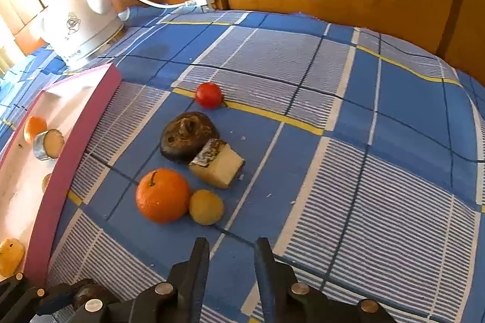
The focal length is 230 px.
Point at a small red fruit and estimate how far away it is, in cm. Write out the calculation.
Location: (209, 96)
Edges: (195, 95), (223, 95)
Size in the image = 223 − 195 = 28 px
Physical size ≈ 2.6 cm
Depth = focal length × physical size / size in the image = 230 × 2.6 / 28 = 21.4 cm
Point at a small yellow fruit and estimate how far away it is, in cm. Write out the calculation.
Location: (205, 204)
Edges: (192, 194), (218, 220)
Size in the image = √((218 − 192)² + (220 − 194)²) = 37 px
Physical size ≈ 2.4 cm
Depth = focal length × physical size / size in the image = 230 × 2.4 / 37 = 14.9 cm
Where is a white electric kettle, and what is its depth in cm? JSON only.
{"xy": [79, 21], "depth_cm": 27.0}
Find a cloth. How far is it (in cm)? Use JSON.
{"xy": [388, 178], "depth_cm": 15.5}
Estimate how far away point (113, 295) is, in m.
0.144
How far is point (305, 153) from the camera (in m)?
0.178
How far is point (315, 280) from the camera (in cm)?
13.4
